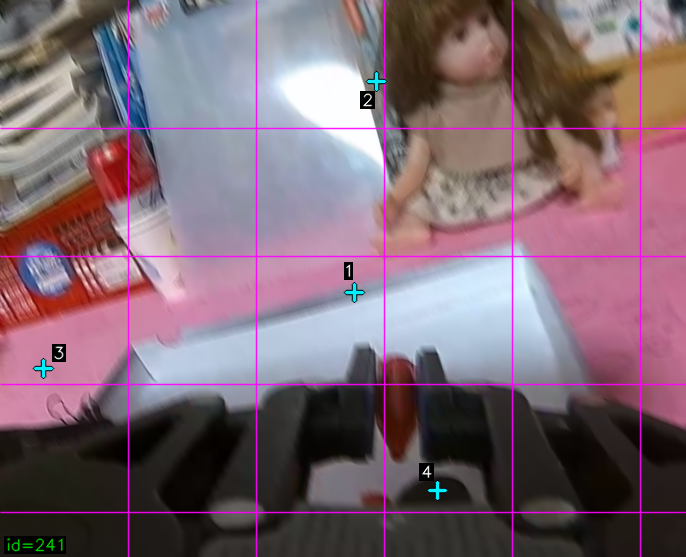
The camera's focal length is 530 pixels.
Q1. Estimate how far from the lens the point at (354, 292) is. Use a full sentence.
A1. From the viewpoint of this photo, the point at (354, 292) is 34.8 centimetres away.

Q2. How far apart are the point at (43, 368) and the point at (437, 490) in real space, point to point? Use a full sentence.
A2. The distance from the point at (43, 368) to the point at (437, 490) is 47.2 centimetres.

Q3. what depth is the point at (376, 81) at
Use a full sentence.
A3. Seen from the camera, the point at (376, 81) lies at a depth of 47.8 centimetres.

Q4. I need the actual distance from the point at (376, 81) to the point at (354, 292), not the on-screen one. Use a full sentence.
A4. The point at (354, 292) lies at a distance from the point at (376, 81) of about 23.5 centimetres.

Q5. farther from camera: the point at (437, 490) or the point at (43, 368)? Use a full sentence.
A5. Comparing the point at (437, 490) with the point at (43, 368), the object at greater depth is the point at (43, 368).

